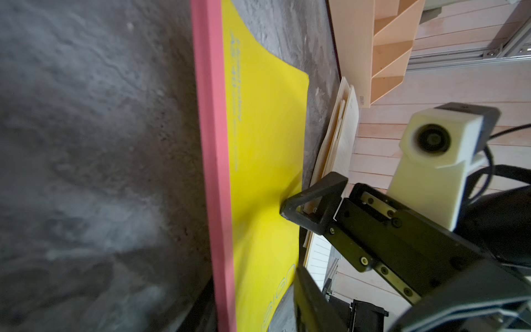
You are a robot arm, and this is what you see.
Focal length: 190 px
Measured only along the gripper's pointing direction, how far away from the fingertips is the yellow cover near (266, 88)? around 5.5 cm
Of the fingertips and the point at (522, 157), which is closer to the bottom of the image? the fingertips
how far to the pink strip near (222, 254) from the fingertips around 3.7 cm
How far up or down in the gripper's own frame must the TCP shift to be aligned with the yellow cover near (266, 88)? 7.9 cm up
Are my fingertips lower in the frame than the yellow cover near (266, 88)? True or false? true
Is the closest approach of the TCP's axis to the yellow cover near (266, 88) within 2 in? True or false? false
